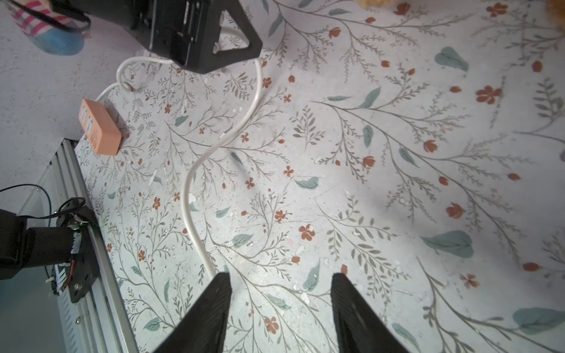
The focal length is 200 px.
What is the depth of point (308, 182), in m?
0.225
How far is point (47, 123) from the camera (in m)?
0.506
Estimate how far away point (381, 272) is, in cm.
17.8
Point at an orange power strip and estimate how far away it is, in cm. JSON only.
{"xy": [99, 126], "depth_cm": 39.1}
